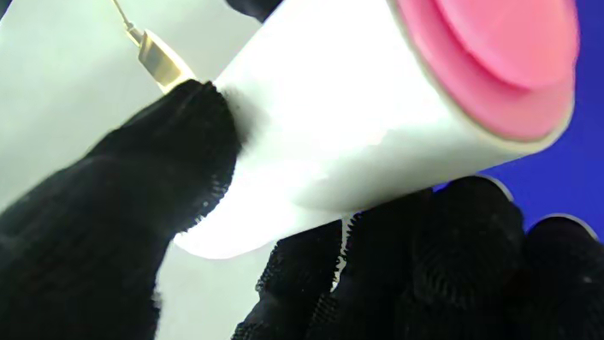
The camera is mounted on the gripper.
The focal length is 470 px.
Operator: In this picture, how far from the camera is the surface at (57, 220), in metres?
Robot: From the lens, the surface at (57, 220) is about 0.064 m away.
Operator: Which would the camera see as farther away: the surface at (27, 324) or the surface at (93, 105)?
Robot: Between the surface at (27, 324) and the surface at (93, 105), the greater distance from the camera belongs to the surface at (93, 105).
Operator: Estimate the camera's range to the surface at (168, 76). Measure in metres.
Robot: Seen from the camera, the surface at (168, 76) lies at a depth of 0.836 m.
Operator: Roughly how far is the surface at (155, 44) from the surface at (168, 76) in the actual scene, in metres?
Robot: A string stretched from the surface at (155, 44) to the surface at (168, 76) would measure 0.067 m.
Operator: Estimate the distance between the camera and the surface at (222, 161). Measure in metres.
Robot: Along the camera's viewing axis, the surface at (222, 161) is 0.094 m out.
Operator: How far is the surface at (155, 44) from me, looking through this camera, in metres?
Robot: The estimated depth of the surface at (155, 44) from the camera is 0.852 m.
